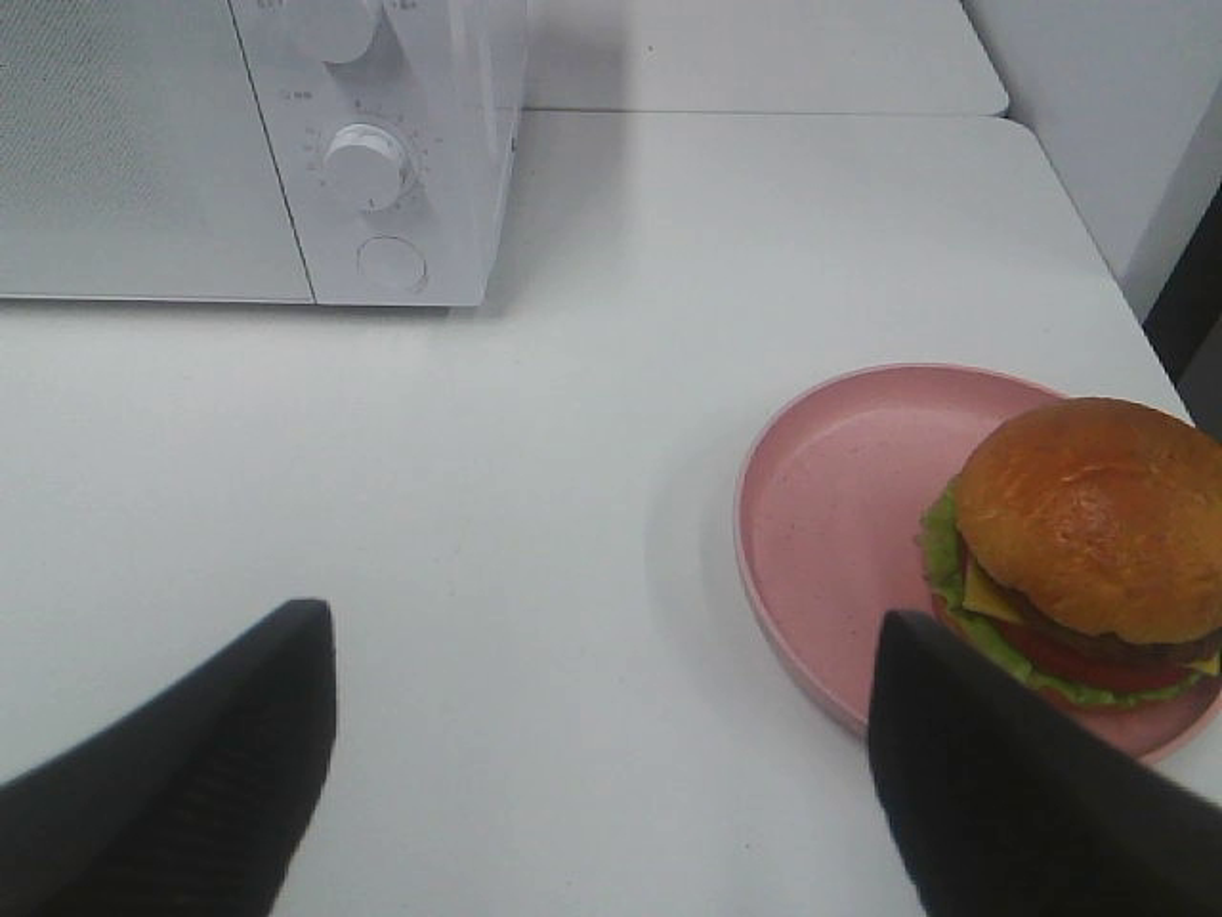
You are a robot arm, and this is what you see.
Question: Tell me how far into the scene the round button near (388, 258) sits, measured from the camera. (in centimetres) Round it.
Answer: The depth is 50 centimetres.

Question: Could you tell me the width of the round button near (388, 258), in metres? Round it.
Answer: That'd be about 0.03 metres.

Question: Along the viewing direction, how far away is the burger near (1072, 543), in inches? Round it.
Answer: The depth is 12 inches.

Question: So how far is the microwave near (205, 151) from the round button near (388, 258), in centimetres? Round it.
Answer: It comes to 10 centimetres.

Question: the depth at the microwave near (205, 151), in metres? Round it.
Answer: I'd say 0.45 metres.

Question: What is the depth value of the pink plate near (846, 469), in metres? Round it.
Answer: I'd say 0.45 metres.

